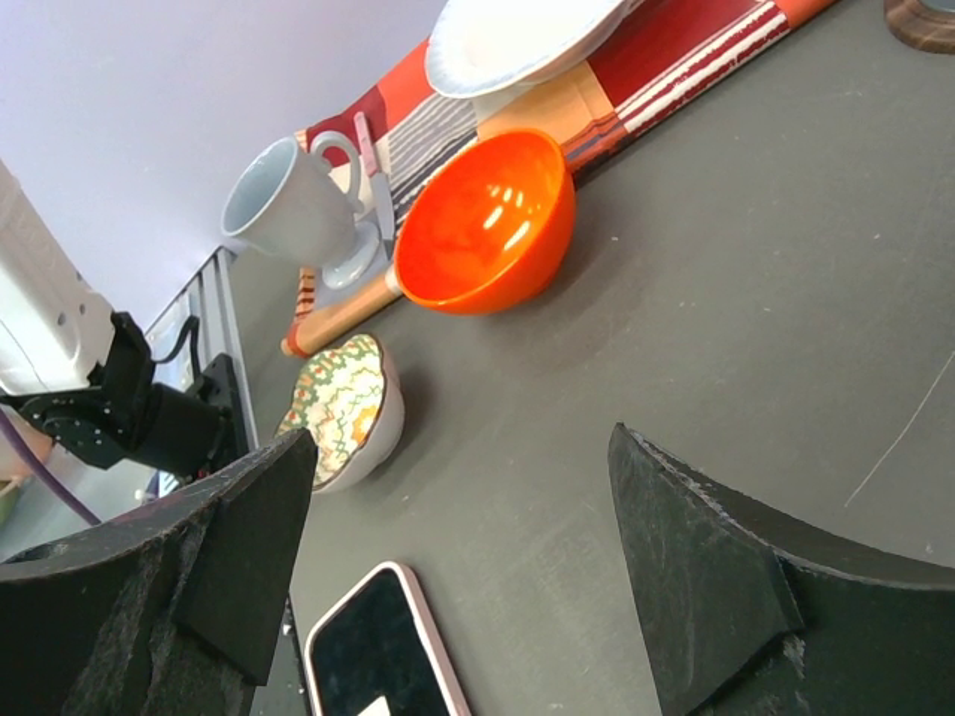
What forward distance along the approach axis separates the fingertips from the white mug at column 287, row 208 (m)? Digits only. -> 0.259
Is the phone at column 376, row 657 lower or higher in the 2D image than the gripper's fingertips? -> Lower
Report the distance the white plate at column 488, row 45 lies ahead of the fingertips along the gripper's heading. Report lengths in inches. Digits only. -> 15.9
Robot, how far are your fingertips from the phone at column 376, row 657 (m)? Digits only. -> 0.184
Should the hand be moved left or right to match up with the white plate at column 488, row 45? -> right
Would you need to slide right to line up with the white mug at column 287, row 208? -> No
